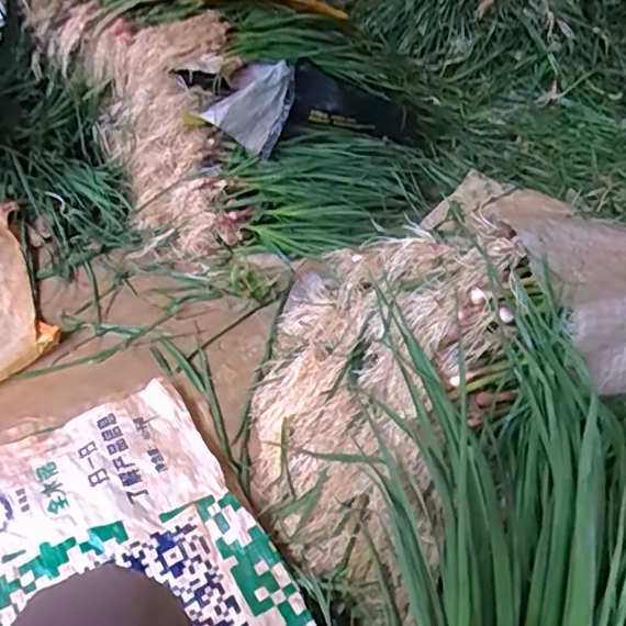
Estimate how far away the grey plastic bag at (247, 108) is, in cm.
130.1
